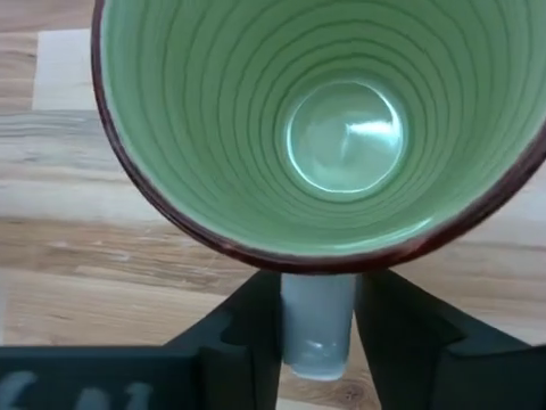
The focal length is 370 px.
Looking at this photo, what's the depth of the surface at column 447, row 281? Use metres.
0.152
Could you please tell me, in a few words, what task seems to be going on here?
Gripping a cup
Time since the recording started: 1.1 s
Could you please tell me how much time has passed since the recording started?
It has been 1.1 seconds since the recording started.
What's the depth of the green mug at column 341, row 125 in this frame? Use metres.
0.134
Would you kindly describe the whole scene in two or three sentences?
A cup with a glossy green interior and a dark brown rim is seen from above, filling much of the view. Two black gripper fingers reach in from the bottom of the photo on either side of a pale, glossy piece below the rim. A light wood-grain surface lies underneath.
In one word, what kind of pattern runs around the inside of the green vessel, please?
Lines
